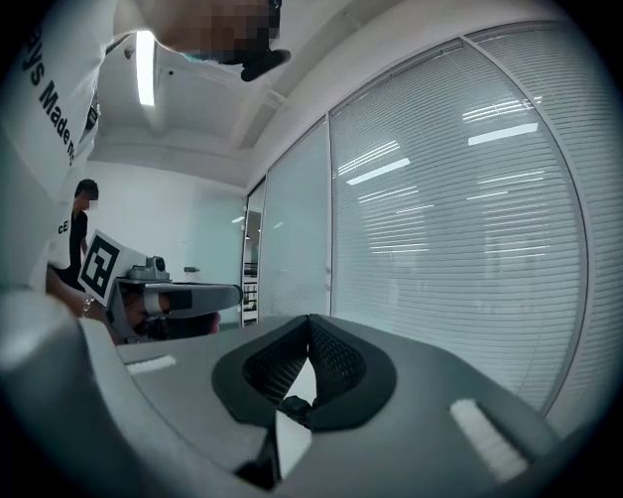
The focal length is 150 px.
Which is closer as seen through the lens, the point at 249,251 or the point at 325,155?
the point at 325,155

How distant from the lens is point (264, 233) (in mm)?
1999

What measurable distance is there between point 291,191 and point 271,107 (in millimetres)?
2342

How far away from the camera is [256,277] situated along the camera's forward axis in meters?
3.127

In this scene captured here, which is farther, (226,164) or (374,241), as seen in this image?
(226,164)

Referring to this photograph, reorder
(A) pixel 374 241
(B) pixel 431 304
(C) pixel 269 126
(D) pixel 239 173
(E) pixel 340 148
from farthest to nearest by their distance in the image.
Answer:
(D) pixel 239 173 → (C) pixel 269 126 → (E) pixel 340 148 → (A) pixel 374 241 → (B) pixel 431 304

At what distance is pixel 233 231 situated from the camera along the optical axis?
9.596 feet

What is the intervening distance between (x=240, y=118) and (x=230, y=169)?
3.723ft

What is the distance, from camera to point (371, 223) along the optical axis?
0.791 metres

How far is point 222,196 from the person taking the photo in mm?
2819

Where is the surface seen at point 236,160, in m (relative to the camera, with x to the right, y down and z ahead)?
(-1.795, -2.114, 3.042)

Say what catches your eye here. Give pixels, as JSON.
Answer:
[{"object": "glass partition", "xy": [461, 222]}]

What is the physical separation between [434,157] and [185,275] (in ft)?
11.743

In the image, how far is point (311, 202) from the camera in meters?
1.238

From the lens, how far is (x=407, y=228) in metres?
0.636

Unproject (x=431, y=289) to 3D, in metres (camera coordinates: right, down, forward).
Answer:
(0.510, 0.175, 0.530)

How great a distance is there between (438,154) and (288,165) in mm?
1569

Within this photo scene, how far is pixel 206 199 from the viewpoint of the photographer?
8.590ft
